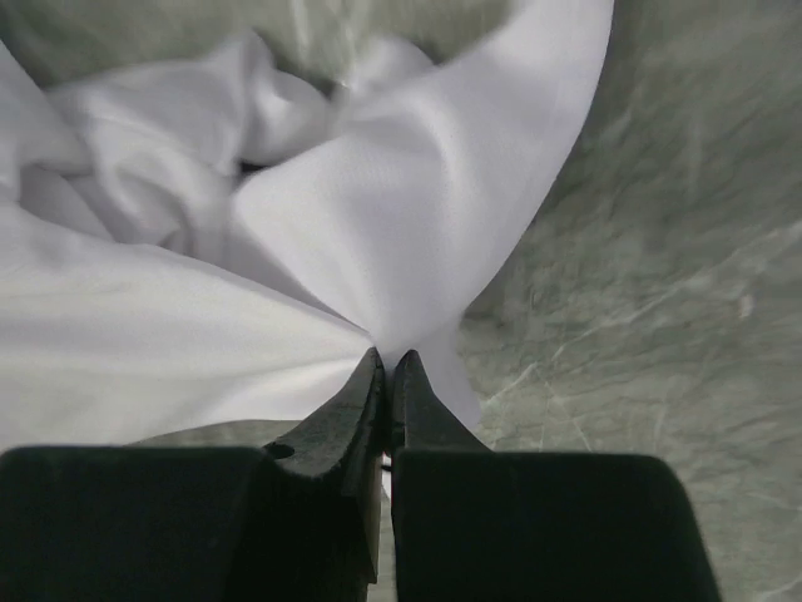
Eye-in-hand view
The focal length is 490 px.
tool tip to the white cloth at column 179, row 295 along axis (centimeters) = 3.5
required lateral move for the white cloth = left
